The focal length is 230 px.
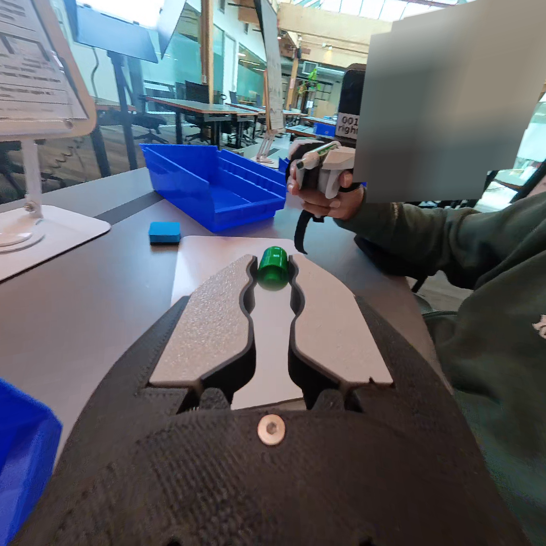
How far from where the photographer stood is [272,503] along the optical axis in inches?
1.58

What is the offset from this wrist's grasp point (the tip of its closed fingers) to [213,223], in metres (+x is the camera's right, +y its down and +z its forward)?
(-0.114, -0.087, 0.299)

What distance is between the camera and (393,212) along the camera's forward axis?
376mm

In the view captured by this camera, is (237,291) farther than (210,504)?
Yes

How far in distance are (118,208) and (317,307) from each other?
0.54 m

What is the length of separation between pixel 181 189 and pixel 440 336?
0.53 meters

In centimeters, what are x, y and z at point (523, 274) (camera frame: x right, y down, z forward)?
(28.8, 0.1, 26.4)

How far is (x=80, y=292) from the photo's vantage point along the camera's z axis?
289 mm

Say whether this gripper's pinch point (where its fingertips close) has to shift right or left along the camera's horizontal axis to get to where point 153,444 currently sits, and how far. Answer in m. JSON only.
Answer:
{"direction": "left", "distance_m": 0.024}

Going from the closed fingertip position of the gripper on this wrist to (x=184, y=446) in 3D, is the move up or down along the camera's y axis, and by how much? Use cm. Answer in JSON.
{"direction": "down", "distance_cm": 4.5}

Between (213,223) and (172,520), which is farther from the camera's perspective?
(213,223)

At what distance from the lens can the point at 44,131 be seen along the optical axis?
0.30m

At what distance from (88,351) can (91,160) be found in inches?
137.23

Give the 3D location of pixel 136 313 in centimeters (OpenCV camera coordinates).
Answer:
(-16.5, 4.9, 27.8)

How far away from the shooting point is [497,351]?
24.5 centimetres

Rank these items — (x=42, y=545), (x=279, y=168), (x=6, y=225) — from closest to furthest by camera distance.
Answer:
(x=42, y=545) → (x=6, y=225) → (x=279, y=168)

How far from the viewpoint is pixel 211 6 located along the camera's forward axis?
4060 mm

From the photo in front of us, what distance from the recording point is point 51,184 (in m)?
2.10

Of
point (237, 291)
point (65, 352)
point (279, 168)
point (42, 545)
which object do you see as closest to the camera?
point (42, 545)

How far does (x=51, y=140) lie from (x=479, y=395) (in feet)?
14.62

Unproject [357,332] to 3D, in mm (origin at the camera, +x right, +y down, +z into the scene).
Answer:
(29, 20, 79)

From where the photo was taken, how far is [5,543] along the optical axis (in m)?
0.10

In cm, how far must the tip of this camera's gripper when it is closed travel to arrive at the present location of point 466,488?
11.8

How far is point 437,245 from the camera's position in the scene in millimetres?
401

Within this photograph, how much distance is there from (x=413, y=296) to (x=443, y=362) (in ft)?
0.46

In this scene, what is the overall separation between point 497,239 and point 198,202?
0.49 metres

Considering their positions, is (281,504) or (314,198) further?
(314,198)
